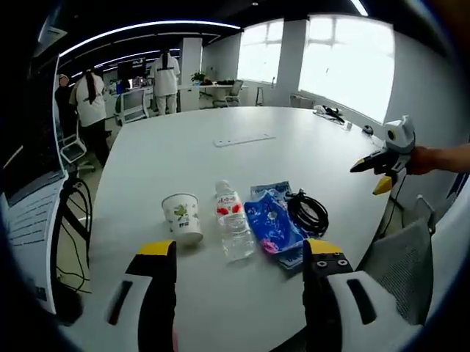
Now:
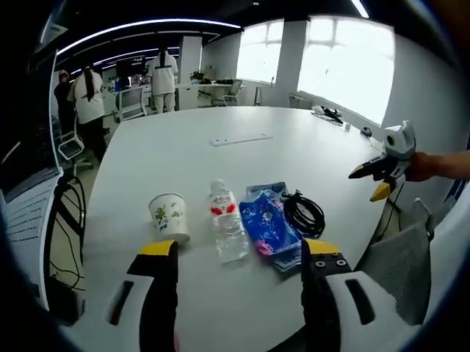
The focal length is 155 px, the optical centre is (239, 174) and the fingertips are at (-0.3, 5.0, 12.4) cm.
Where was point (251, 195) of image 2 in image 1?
[256, 195]
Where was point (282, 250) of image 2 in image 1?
[287, 248]
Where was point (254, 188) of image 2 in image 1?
[258, 188]
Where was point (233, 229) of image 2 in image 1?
[239, 229]
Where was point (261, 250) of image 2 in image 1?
[267, 248]
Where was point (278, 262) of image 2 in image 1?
[284, 261]
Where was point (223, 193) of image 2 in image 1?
[228, 193]
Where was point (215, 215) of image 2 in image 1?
[221, 215]
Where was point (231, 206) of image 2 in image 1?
[237, 206]
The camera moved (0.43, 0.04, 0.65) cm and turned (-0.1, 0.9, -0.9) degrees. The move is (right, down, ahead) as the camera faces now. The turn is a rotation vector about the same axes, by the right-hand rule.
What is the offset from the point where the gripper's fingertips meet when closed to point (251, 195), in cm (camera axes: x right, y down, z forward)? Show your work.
Match in image 1: (256, 195)
Lens distortion: small
Without the rotation = (256, 195) rotated by (0.1, -0.9, 0.9) degrees = (253, 195)
Shift in x = 253 - 251 = 2 px, too small to triangulate
Depth: about 32.8 cm
Right of the camera = (x - centre x) * depth / focal length = (251 - 239) * 32.8 / 155 = 2.5 cm
Down from the camera = (y - centre y) * depth / focal length = (195 - 174) * 32.8 / 155 = 4.4 cm
From the fingertips = (right, down, depth) - fingertips = (2.5, 4.4, 32.8) - (-0.3, 5.0, 12.4) = (2.8, -0.6, 20.4) cm
Is that point where the fingertips would close? no
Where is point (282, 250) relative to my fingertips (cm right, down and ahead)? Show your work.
Match in image 1: (287, 248)
Lens distortion: too large to triangulate
Depth: about 22.6 cm
Right of the camera: about 7.0 cm
Down from the camera: about 12.4 cm
From the fingertips = (right, down, depth) - fingertips = (7.0, 12.4, 22.6) - (-0.3, 5.0, 12.4) = (7.3, 7.4, 10.2) cm
Is that point where the fingertips would close? no
